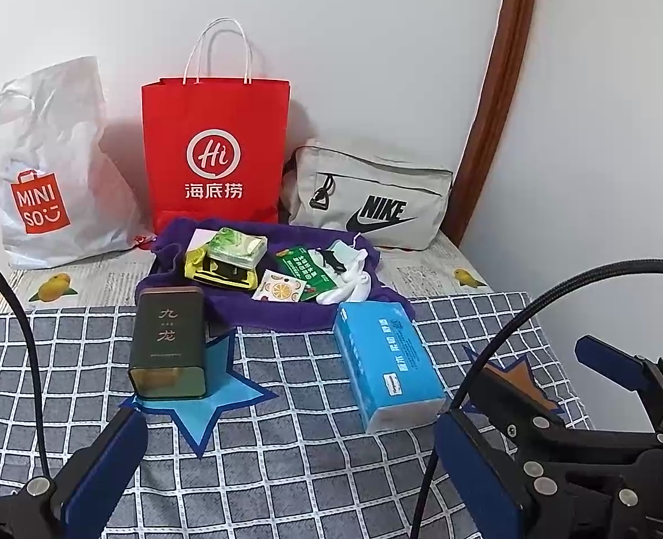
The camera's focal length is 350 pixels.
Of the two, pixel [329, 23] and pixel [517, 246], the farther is pixel [517, 246].
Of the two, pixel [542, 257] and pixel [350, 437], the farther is pixel [542, 257].
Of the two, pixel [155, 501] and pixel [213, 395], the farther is pixel [213, 395].
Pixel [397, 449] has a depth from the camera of 34.0 cm.
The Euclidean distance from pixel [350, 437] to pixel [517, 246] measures 62.9 cm.
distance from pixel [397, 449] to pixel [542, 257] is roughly 56.8 cm
